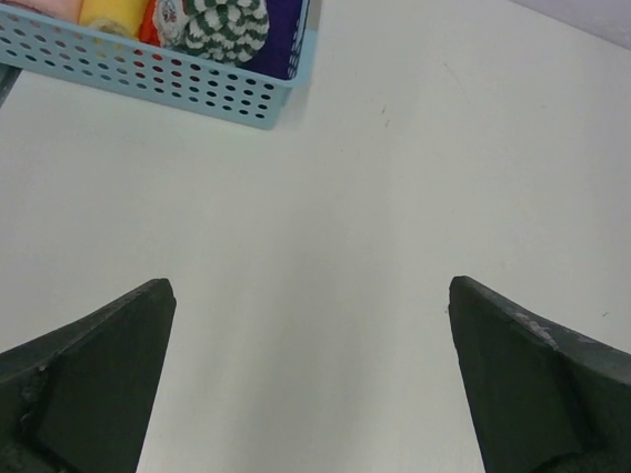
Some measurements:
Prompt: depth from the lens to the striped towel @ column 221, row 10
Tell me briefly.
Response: Roughly 34.3 cm from the viewpoint.

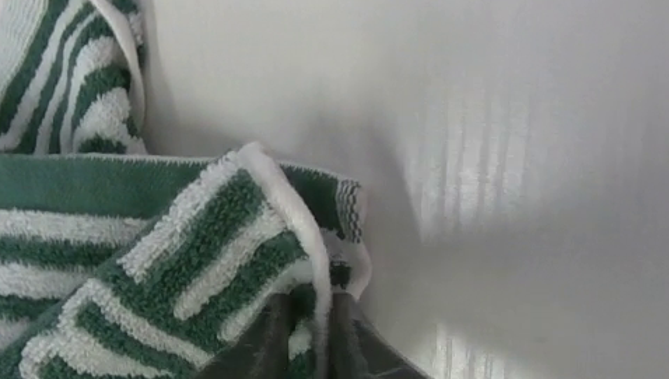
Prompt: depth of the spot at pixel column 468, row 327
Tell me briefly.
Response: Roughly 14.7 cm from the viewpoint.

